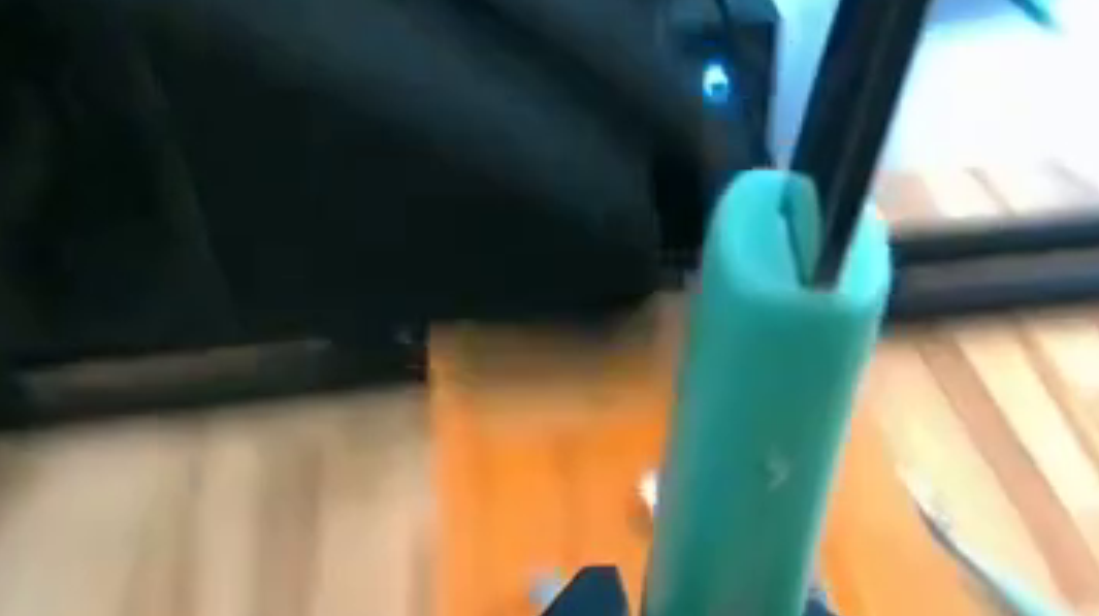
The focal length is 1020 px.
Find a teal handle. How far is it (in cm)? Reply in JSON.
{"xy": [778, 335], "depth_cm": 6.1}
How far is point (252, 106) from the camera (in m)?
0.067
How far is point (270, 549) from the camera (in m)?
0.486
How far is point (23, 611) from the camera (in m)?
0.467
